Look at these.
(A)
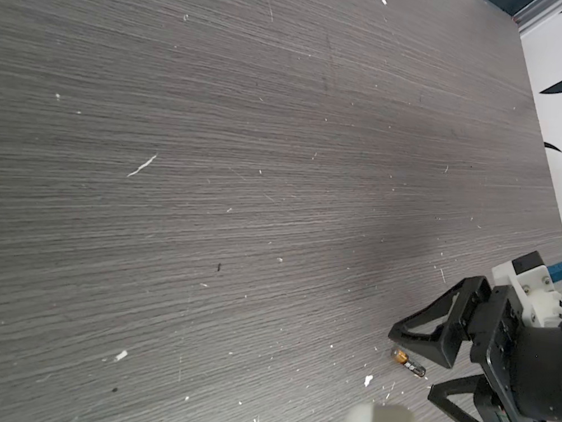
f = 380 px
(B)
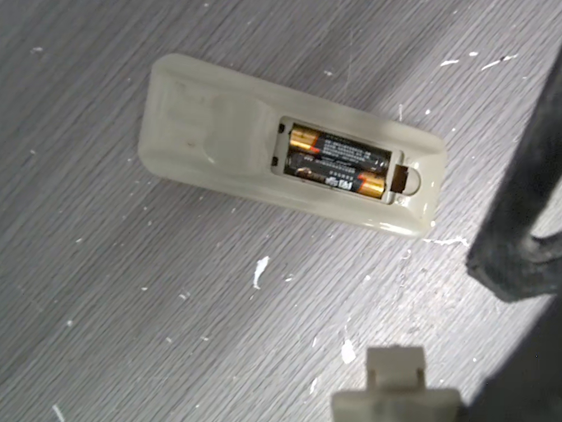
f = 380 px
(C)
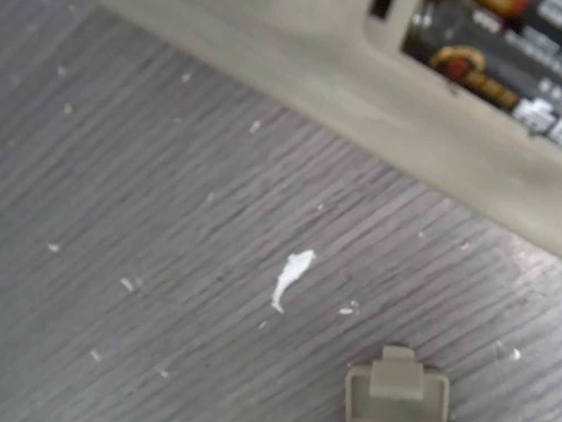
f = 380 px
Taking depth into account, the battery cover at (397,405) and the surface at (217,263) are 5.2 centimeters apart.
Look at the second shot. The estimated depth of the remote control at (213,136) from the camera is 17.4 centimeters.
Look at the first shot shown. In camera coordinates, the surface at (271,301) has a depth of 31.0 centimeters.
